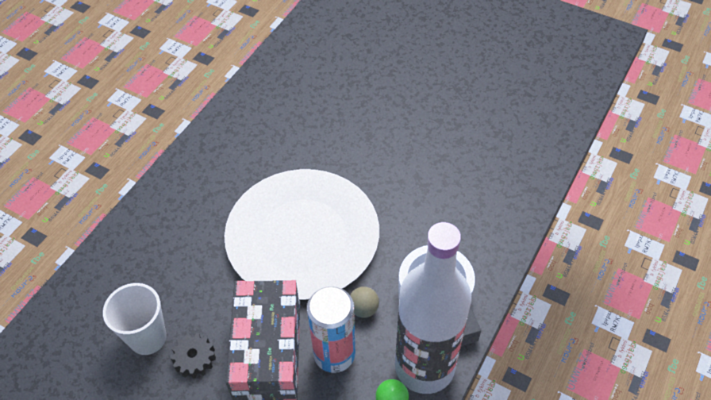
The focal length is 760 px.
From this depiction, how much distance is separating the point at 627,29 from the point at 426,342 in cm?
76.7

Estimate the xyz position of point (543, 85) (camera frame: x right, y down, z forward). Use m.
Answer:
(0.304, -0.186, 1.238)

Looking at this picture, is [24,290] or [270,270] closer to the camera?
[270,270]

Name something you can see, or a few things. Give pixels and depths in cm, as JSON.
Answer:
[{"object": "cup", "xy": [135, 315], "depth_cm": 98.0}, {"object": "plate", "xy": [302, 231], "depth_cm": 107.6}, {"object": "box", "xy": [264, 340], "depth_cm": 90.8}, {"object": "gear", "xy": [196, 362], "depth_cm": 95.2}]

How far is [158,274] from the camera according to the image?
1.04 m

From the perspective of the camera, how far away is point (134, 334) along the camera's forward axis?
0.91 m

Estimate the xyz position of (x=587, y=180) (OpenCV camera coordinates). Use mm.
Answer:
(617, -52, 2031)

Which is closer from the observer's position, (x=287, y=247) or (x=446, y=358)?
(x=446, y=358)

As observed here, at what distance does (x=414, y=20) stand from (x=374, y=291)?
0.56 meters

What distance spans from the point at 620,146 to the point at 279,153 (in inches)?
49.55

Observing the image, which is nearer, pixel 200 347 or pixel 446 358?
pixel 446 358

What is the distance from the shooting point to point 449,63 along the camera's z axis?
4.166 ft

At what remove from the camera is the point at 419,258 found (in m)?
1.00

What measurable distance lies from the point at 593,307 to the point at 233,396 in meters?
1.15

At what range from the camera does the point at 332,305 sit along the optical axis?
0.86 metres

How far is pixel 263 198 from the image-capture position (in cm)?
110.1

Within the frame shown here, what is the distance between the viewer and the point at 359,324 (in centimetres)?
99.7

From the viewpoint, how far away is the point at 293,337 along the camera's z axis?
35.83 inches
